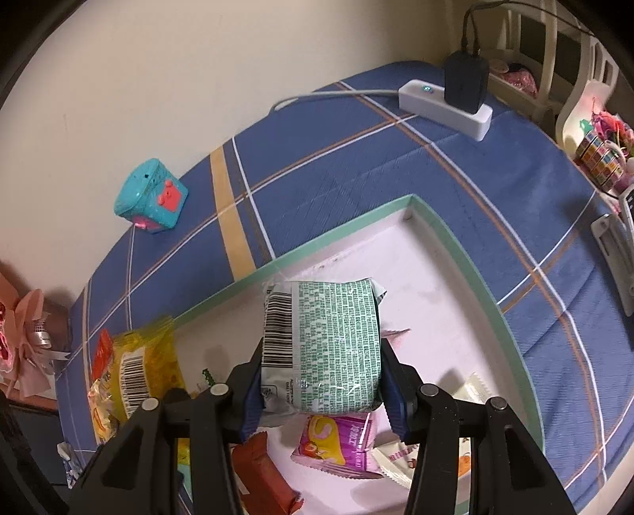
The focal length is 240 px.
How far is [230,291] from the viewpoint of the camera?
193 mm

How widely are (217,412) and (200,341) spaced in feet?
0.558

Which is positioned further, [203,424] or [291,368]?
[291,368]

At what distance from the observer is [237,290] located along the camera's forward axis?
195 mm

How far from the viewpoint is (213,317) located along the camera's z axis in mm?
210

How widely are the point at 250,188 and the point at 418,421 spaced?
0.270 meters

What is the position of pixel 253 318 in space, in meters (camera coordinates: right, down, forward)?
(-0.058, 0.034, 0.202)

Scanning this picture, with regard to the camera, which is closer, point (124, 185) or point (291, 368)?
point (291, 368)

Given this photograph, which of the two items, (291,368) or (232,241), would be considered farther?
(232,241)

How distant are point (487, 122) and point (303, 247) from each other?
24.8 cm

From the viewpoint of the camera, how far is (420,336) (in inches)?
6.30

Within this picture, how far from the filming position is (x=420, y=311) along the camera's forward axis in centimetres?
16.6

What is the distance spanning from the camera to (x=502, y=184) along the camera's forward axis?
0.176 metres

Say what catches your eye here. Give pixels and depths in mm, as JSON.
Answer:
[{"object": "white power strip", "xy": [447, 106], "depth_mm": 193}, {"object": "pink pack", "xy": [337, 440], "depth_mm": 116}, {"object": "brown bar", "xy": [265, 475], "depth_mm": 134}, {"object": "green-and-white printed snack pack", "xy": [328, 349], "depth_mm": 95}]

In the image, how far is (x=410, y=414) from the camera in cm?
6.7

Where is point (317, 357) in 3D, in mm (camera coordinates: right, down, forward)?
(-2, 31, 93)

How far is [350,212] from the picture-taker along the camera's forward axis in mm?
210

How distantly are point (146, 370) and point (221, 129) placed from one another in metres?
0.352
